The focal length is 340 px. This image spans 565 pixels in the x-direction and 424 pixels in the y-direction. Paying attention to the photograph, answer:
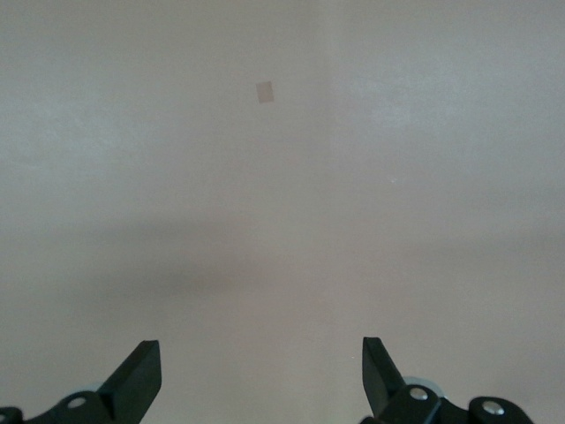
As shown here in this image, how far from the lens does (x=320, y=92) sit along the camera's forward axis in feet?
1.715

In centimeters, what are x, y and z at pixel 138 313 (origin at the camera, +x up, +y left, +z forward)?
(-16.8, 25.5, 59.0)

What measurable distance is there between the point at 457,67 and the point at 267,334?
53.0 centimetres

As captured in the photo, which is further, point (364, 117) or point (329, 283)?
point (329, 283)

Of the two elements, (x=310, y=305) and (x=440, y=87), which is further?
(x=310, y=305)

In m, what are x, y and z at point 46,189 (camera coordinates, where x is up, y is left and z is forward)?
(0.043, 0.387, 0.549)

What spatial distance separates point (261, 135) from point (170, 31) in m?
0.203

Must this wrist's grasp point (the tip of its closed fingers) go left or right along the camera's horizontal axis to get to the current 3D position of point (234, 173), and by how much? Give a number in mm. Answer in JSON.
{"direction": "left", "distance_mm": 71}

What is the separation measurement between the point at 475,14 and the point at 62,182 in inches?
27.09

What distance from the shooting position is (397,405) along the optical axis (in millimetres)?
105

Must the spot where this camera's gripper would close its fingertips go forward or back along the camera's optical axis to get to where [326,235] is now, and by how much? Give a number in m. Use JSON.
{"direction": "forward", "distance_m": 0.401}

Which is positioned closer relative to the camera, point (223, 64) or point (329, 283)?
point (223, 64)

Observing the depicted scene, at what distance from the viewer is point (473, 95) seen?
1.720ft

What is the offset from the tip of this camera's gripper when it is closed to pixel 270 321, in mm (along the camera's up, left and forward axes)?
(-120, 15, 429)

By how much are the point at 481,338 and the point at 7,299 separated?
82.8cm

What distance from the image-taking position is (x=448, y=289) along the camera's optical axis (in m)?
0.583

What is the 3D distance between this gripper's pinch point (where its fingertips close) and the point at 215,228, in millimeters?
413

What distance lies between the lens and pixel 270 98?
20.64 inches

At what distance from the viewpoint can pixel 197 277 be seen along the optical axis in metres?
0.578

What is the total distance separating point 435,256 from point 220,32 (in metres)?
0.493

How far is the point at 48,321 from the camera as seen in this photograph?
59.1 cm

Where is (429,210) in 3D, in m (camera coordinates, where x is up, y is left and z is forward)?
(0.008, -0.236, 0.557)

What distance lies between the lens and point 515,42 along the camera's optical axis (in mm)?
510

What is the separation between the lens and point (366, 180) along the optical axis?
548mm

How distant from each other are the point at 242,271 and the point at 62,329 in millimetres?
337
